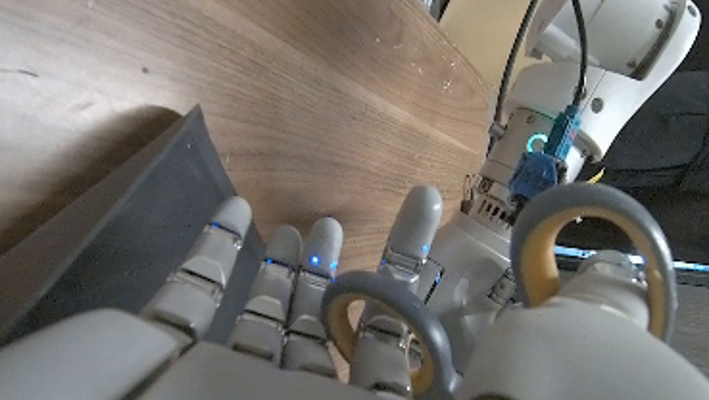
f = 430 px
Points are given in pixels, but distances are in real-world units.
Q1. So how far is the spot at [692, 204] from the spot at [323, 206]?
A1. ~69.5 in

Q2. So how far is the spot at [696, 85] from the spot at [648, 175]?
A2. ~9.0 in

Q3. So how far is the spot at [139, 20] from the spot at [298, 116]?
A3. ~4.7 in

Q4. What is the depth value of the spot at [696, 85]?
A4. ~43.1 in

Q5. Need depth of the spot at [692, 204] from the camera.
A5. ~60.7 in

Q6. Depth estimate for the spot at [298, 116], please.
A6. ~12.9 in

Q7. Depth estimate for the spot at [648, 175], please.
A7. ~44.7 in

